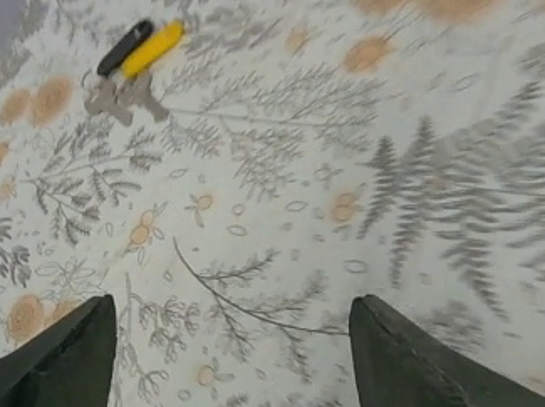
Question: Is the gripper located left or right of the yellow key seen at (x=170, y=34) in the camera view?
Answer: Right.

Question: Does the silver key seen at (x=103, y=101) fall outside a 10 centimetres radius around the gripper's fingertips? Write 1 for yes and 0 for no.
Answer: 1

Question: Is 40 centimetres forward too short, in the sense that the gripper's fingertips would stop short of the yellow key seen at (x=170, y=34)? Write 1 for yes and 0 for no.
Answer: 0

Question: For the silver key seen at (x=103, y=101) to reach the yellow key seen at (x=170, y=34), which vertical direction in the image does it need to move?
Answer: Up.

